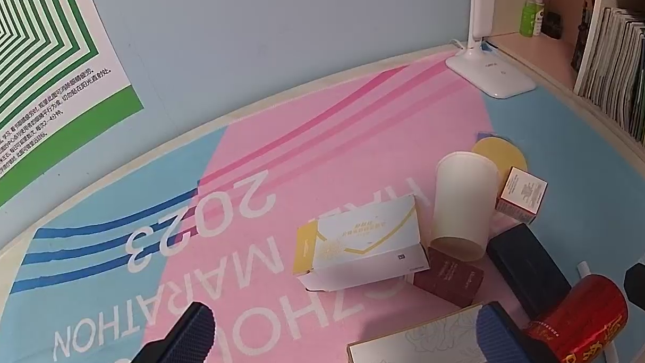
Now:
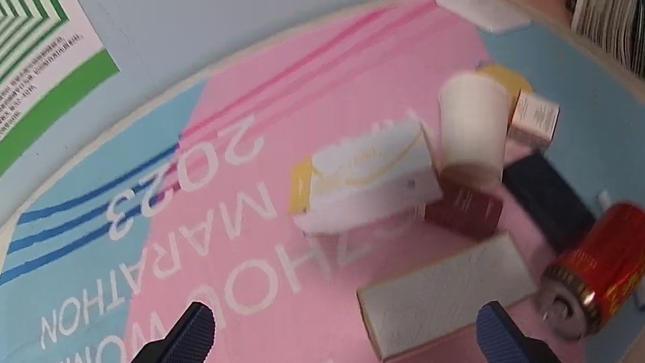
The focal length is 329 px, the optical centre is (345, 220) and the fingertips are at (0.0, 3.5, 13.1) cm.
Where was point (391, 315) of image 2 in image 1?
out of view
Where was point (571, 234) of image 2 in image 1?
[545, 302]
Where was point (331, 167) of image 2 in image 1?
[334, 234]
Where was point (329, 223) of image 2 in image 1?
[328, 282]
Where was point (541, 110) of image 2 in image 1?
[529, 186]
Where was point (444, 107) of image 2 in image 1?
[439, 182]
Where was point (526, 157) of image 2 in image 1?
[512, 228]
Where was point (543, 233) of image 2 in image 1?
[519, 301]
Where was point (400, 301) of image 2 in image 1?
[383, 356]
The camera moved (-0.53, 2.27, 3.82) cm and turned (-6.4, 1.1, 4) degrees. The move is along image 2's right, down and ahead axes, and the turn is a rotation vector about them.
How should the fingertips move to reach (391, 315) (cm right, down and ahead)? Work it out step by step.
In image 1: out of view, so can't triangulate
Depth by eye: about 18.7 cm
Right of the camera: about 2.7 cm
Down from the camera: about 5.6 cm
Offset = (right, down, depth) - fingertips = (2.7, 5.6, 18.7) - (0.0, 3.5, 13.1) = (2.7, 2.1, 5.6) cm
Is that point where the fingertips would close? no
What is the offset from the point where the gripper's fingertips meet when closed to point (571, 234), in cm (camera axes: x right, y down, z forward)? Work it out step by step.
In image 1: (545, 302)
Lens distortion: too large to triangulate
Depth by eye: about 22.2 cm
Right of the camera: about 18.4 cm
Down from the camera: about 1.1 cm
Offset = (right, down, depth) - fingertips = (18.4, 1.1, 22.2) - (0.0, 3.5, 13.1) = (18.4, -2.4, 9.1) cm
Is that point where the fingertips would close? no
